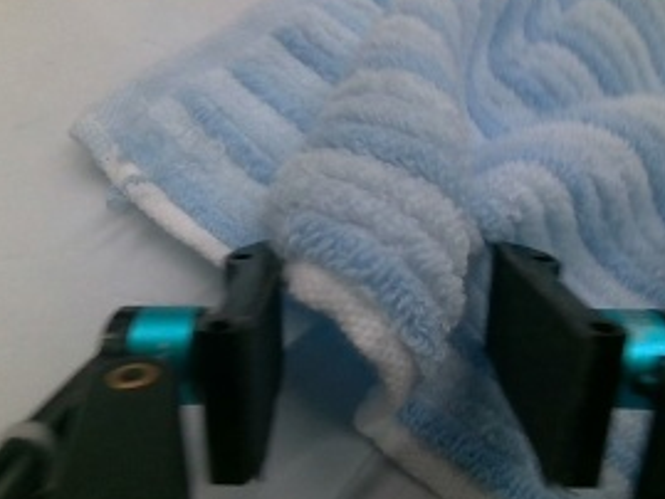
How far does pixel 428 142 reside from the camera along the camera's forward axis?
9.9 cm

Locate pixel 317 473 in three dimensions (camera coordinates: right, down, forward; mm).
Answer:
(-3, 40, 95)

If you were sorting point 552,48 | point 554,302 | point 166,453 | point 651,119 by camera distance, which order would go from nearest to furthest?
point 166,453
point 554,302
point 651,119
point 552,48

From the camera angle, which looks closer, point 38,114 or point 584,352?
point 584,352

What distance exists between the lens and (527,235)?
0.106 m

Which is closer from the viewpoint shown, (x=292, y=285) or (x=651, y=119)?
(x=292, y=285)

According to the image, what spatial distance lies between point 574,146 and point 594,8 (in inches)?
2.75

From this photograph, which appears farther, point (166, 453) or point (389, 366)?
point (389, 366)

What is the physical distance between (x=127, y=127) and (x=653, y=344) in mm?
105

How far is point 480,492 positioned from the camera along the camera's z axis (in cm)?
8.2

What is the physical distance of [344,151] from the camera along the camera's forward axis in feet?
0.323

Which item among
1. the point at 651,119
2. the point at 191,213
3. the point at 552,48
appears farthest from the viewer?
the point at 552,48

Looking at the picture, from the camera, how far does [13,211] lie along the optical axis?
116 millimetres

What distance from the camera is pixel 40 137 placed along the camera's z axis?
12.8cm

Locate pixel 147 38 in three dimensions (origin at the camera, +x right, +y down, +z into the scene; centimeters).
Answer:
(-5.2, -5.9, 14.9)

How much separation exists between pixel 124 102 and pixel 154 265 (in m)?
0.036

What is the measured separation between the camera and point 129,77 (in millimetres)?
140

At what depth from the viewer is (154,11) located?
0.512 ft

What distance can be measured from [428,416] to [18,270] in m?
0.087

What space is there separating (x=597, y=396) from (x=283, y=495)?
0.055 m

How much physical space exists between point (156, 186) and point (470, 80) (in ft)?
0.282

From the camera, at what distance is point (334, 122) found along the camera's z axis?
10.3 centimetres

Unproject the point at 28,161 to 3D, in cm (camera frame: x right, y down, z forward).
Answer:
(-7.1, -2.0, 12.4)
